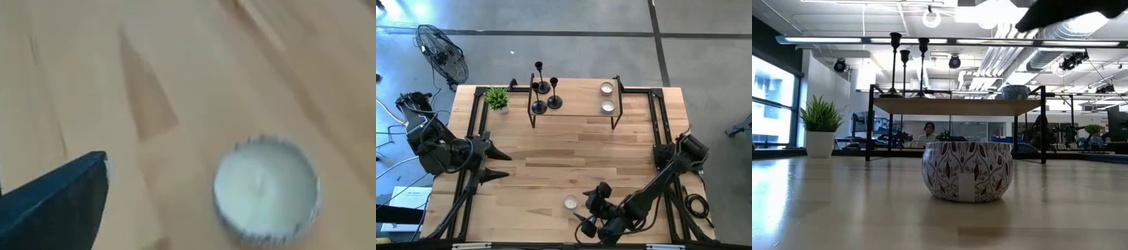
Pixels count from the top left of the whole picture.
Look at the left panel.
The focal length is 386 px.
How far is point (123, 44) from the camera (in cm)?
33.2
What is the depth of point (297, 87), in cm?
28.8
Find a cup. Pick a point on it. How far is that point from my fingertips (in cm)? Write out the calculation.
Where the fingertips would meet: pixel (257, 164), depth ≈ 10.9 cm
Cup: pixel (267, 189), depth ≈ 22.0 cm
Ahead = object depth - fingertip depth = 22.0 - 10.9 = 11.1 cm
Right of the fingertips ≈ 1.6 cm
Down from the fingertips ≈ 3.3 cm
Total distance = √(ahead² + right² + down²) = √(11.1² + 1.6² + 3.3²) = 11.7 cm
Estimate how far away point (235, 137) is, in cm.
27.2
